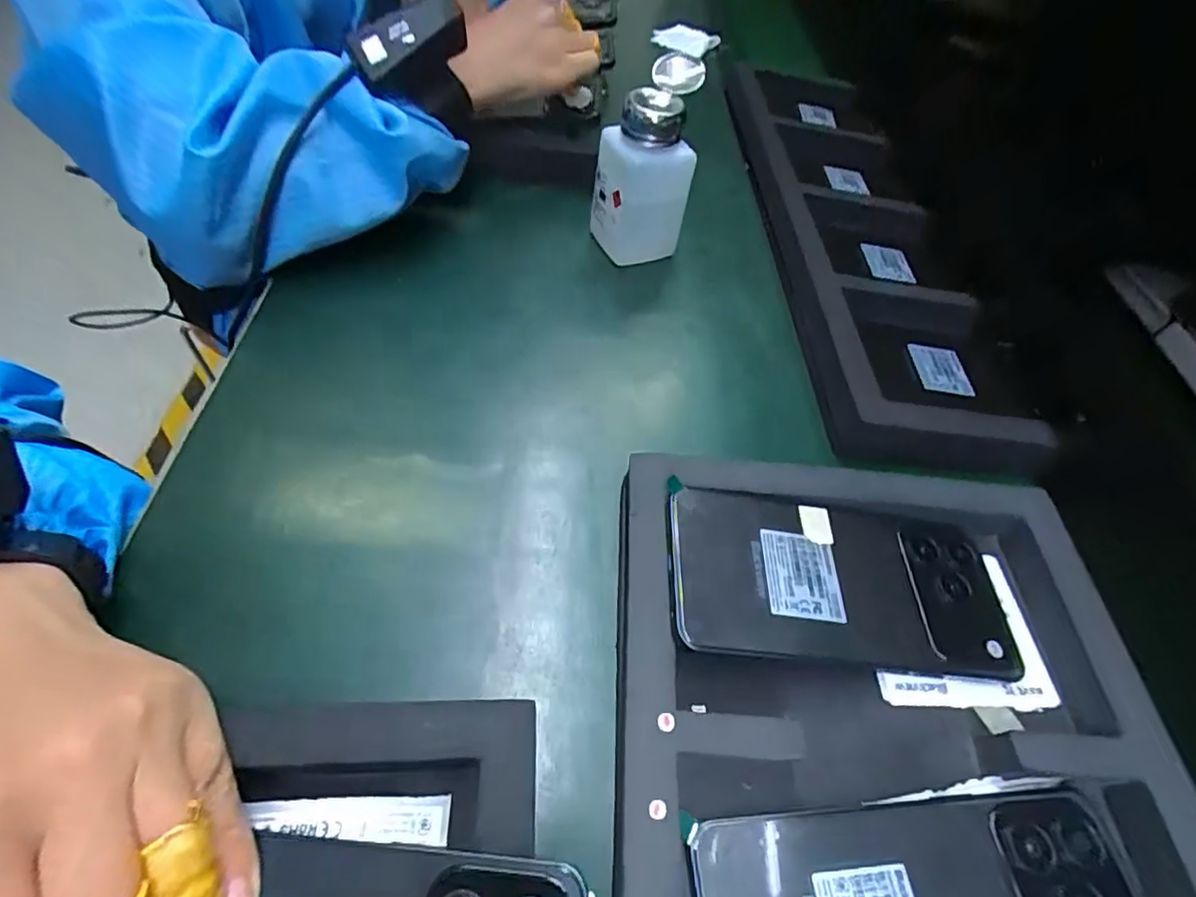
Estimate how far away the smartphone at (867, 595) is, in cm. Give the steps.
Opposite edges: (672, 568), (997, 599)
Physical size across the view ≈ 14.8 cm
Size in the image = √((997 - 672)² + (599 - 568)²) = 326 px
Focal length ≈ 570 px
Distance = focal length × physical size / size in the image = 570 × 14.8 / 326 = 25.9 cm
